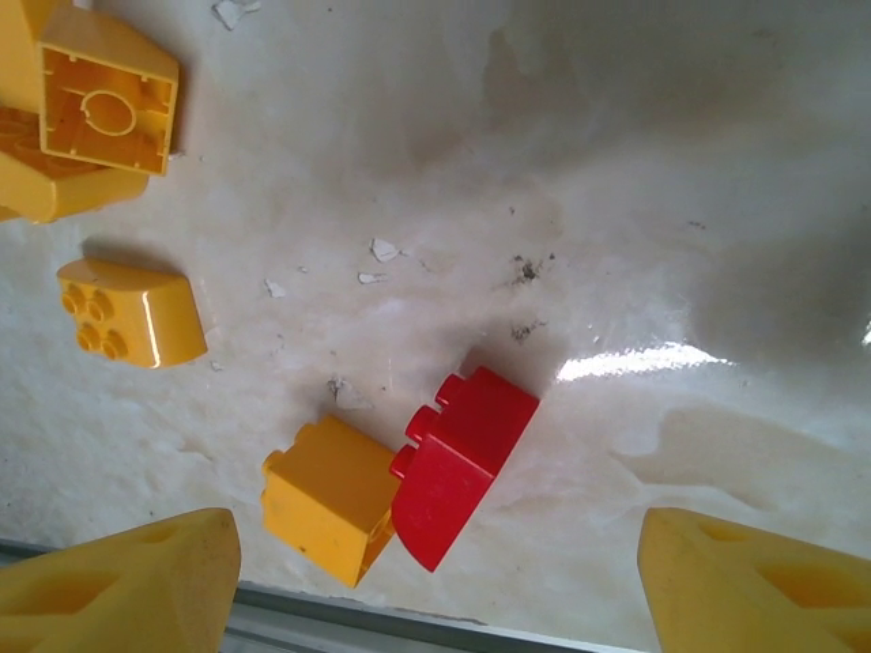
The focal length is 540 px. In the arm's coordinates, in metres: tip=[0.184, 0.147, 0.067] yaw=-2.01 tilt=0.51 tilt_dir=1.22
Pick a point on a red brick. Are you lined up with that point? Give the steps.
Red brick: pixel (460, 461)
Spot straight below the gripper: (549, 373)
Error right in the picture ≈ -0.010 m
Error up in the picture ≈ -0.009 m
Picture right, in the arm's axes = (cos(yaw), sin(yaw)) = (cos(-2.01), sin(-2.01)) = (-0.425, -0.905)
Picture up, in the arm's axes = (-sin(yaw), cos(yaw)) = (0.905, -0.425)
Move = error right · picture right + error up · picture up = -0.010 · (-0.425, -0.905) + (-0.009) · (0.905, -0.425) = (-0.004, 0.013) m
New position = tip + move = (0.184, 0.147) + (-0.004, 0.013) = (0.180, 0.160) m
Distance to move = √((-0.004)² + 0.013²) = 0.014 m
Lined up (within 0.02 m)? 0.014 < 0.02, so yes
